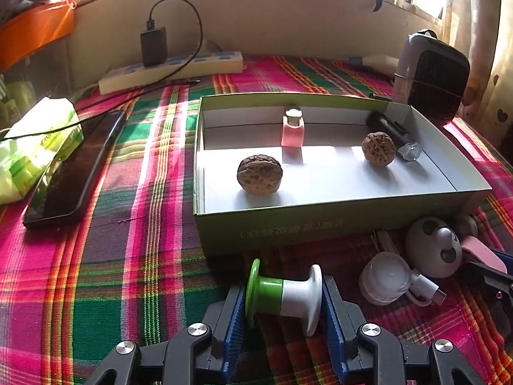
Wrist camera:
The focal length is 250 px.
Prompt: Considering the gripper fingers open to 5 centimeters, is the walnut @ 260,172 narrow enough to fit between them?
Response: Yep

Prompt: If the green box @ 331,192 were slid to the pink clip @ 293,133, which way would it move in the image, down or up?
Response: Up

